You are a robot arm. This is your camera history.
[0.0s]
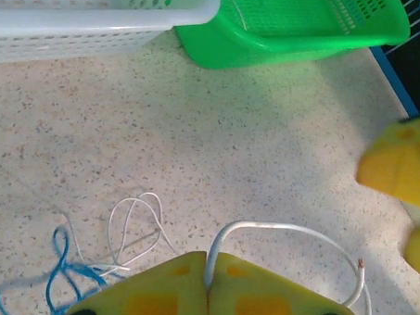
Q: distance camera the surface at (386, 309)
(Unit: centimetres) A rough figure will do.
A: ~42 cm
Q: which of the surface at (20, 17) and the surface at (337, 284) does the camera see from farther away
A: the surface at (337, 284)
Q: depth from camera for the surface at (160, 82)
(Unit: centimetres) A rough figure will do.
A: ~37 cm
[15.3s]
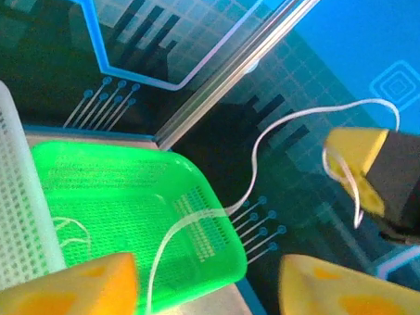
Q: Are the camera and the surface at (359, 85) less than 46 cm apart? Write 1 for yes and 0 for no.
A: 0
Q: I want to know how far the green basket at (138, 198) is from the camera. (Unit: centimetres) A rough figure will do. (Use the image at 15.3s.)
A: ~70 cm
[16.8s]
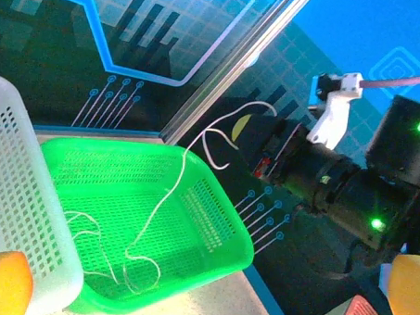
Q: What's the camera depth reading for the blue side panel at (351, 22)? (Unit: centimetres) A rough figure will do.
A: ~69 cm
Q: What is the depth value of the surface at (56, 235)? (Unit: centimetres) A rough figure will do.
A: ~42 cm
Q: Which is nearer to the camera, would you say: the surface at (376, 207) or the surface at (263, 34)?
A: the surface at (376, 207)
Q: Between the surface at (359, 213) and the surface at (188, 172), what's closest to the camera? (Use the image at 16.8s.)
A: the surface at (359, 213)
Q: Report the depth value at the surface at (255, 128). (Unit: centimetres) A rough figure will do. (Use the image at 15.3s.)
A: ~80 cm
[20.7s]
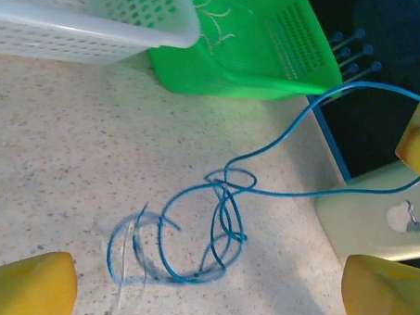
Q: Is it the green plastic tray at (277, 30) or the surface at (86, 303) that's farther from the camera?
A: the green plastic tray at (277, 30)
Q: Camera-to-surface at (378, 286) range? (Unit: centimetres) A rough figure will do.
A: ~8 cm
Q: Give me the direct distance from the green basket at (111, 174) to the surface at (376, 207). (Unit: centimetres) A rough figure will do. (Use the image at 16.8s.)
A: ~46 cm
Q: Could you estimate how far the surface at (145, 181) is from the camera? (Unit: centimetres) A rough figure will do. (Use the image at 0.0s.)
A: ~32 cm
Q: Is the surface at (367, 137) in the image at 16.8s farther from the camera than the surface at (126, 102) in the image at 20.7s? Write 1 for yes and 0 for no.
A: 1
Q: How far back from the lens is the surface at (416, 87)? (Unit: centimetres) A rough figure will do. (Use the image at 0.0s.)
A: ~65 cm
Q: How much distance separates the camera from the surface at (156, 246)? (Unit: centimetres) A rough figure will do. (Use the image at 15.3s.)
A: ~65 cm
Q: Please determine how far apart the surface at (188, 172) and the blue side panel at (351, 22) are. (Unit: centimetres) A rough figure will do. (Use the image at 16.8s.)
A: ~44 cm
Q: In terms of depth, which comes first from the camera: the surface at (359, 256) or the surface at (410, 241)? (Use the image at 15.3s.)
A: the surface at (410, 241)
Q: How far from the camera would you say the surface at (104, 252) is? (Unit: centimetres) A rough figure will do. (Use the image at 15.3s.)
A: ~56 cm
